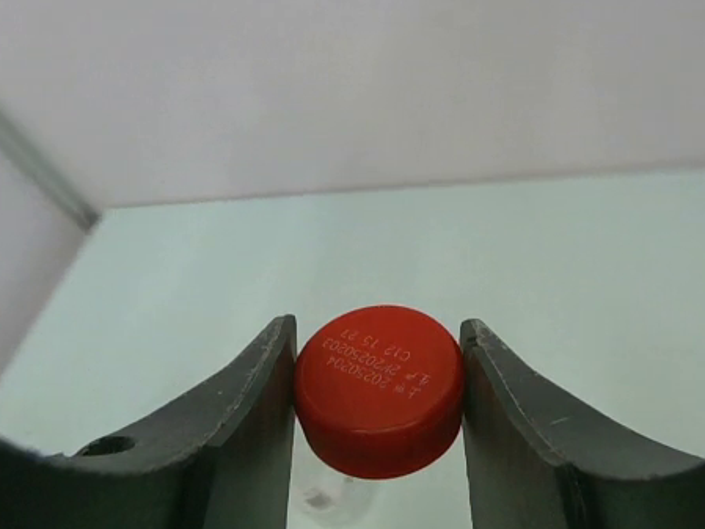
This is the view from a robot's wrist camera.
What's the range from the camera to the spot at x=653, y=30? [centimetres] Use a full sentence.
The z-distance from the camera to the spot at x=653, y=30 is 56.3 cm.

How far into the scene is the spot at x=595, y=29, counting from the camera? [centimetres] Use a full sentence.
The range from the camera to the spot at x=595, y=29 is 57.8 cm.

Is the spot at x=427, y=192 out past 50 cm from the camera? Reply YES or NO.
YES

